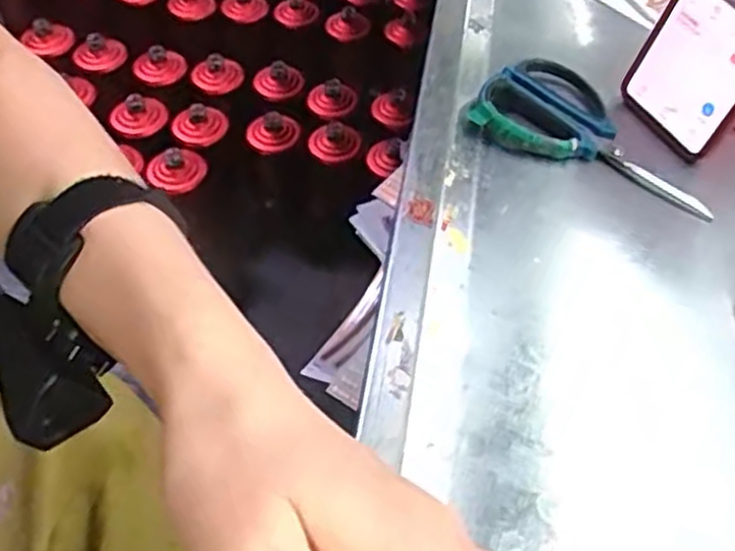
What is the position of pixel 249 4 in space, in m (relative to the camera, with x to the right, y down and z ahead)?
(-0.201, -0.463, 1.240)

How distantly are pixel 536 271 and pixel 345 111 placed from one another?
74.5cm

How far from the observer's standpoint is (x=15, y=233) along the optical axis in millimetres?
291

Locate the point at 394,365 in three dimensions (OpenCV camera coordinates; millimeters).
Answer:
(14, 43, 367)

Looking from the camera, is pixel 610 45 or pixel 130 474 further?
pixel 610 45

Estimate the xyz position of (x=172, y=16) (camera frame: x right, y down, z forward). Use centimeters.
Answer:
(-33.5, -44.5, 125.9)

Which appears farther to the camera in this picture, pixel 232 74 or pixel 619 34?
pixel 232 74

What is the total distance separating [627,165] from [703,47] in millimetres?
89

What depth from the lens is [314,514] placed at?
7.89 inches

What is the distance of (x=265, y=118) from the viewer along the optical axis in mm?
1072

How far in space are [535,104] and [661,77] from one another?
0.087 metres

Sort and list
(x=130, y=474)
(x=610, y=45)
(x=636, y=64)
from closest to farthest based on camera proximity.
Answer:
1. (x=130, y=474)
2. (x=636, y=64)
3. (x=610, y=45)

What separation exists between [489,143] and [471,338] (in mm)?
147

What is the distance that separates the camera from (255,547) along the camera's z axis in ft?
0.633

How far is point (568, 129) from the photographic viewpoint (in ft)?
1.551

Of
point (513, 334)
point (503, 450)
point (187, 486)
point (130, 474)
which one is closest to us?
point (187, 486)

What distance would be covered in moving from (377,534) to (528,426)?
17.5cm

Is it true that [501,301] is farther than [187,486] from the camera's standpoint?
Yes

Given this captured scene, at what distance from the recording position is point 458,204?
437 mm

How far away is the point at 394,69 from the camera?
117.6 cm

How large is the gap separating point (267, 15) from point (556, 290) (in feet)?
3.264

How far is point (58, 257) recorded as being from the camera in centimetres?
28.6

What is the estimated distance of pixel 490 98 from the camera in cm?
47.6
